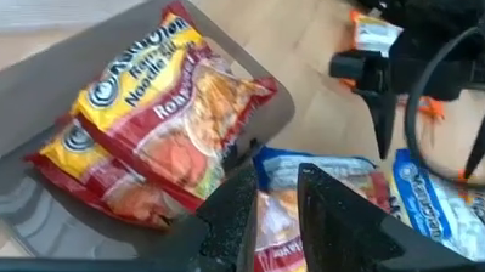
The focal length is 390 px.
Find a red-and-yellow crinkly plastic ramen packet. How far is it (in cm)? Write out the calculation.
Position in the image: (73, 162)
Endpoints: (50, 141), (160, 228)
Apparent span = √((160 − 50)² + (228 − 141)²) = 140 px
True span ≈ 9.6 cm
Distance from the camera = focal length × true span ÷ apparent span = 390 × 9.6 ÷ 140 = 26.7 cm
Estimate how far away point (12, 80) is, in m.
0.237
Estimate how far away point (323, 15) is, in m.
0.534
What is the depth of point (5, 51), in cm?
32.2
